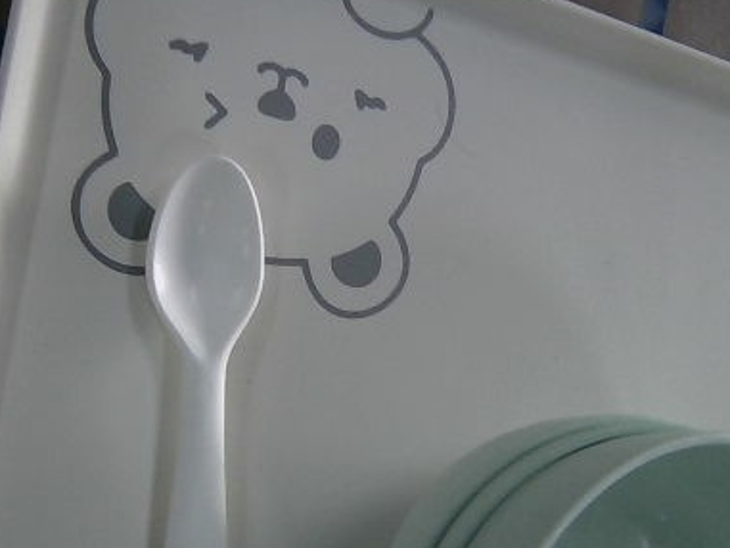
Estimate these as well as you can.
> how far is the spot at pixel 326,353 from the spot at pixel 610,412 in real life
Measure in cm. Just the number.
10.2
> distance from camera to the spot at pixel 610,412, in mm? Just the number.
303
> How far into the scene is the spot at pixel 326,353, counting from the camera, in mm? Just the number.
275
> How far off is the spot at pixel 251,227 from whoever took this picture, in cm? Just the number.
25.8
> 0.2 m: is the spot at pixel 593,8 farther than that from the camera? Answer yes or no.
Yes
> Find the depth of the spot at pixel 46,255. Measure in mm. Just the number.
248
